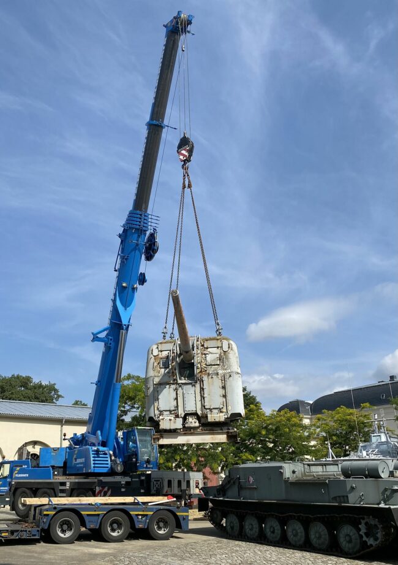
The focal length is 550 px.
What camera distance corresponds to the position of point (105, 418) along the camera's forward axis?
1727cm

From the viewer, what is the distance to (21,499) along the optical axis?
56.5 ft

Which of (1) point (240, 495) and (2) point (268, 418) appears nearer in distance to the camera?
(1) point (240, 495)

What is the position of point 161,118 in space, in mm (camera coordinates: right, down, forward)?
(-1301, -5743, 19422)

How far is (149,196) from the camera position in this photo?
19047 mm

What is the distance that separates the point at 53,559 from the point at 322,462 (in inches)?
296

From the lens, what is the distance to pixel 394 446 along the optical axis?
21.2 metres

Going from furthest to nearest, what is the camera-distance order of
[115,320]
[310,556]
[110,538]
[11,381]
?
[11,381], [115,320], [110,538], [310,556]

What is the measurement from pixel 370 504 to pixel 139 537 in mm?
7194

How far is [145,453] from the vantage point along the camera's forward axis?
1714cm

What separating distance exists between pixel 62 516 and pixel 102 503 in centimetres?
115

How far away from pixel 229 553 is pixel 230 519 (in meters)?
3.57

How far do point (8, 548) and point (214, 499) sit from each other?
6409 millimetres

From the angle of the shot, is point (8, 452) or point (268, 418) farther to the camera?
point (8, 452)

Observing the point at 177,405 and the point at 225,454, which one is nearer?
the point at 177,405

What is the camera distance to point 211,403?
16.3 metres

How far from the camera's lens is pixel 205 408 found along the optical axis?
1627cm

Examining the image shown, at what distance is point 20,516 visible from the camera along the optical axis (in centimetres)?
1734

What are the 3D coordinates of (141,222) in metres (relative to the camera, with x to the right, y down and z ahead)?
(-1.97, -2.05, 18.84)

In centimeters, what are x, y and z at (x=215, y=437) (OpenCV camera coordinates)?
(48, 454, 1627)

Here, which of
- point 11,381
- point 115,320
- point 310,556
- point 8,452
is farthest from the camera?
point 11,381

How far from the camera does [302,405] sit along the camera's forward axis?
63500 millimetres

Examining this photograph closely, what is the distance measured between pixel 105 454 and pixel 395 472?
329 inches
